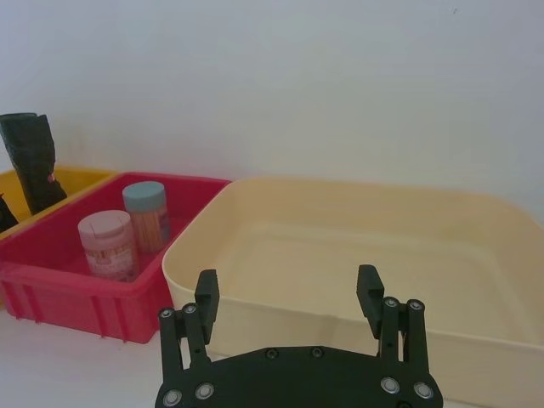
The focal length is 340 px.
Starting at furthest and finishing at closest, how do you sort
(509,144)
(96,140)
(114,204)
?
(96,140) > (114,204) > (509,144)

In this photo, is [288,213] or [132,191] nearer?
[132,191]

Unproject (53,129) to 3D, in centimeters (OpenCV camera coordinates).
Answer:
(-37.3, -12.6, 56.1)

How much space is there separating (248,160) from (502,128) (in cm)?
32.5

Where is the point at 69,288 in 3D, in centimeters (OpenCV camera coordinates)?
(-17.6, 7.3, 28.4)

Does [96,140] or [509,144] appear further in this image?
[96,140]

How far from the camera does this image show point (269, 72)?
0.433 metres

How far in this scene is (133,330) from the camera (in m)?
0.304

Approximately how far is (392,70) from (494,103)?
0.393 feet

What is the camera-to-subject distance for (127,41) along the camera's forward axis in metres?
0.465

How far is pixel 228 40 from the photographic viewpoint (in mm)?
428

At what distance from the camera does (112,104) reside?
518 mm

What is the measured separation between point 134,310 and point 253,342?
11.3 centimetres

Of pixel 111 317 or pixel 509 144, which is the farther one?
pixel 509 144

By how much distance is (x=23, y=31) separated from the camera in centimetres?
48.8

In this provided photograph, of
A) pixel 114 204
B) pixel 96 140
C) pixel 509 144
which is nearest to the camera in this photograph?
pixel 509 144

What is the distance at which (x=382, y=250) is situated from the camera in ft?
1.413

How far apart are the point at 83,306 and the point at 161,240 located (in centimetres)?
13.3

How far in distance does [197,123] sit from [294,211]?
194mm

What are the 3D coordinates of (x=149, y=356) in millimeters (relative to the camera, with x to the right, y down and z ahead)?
(-113, 139, 301)

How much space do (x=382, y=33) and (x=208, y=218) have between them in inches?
11.34

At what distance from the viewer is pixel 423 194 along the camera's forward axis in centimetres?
42.2

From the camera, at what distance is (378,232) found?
45.5cm
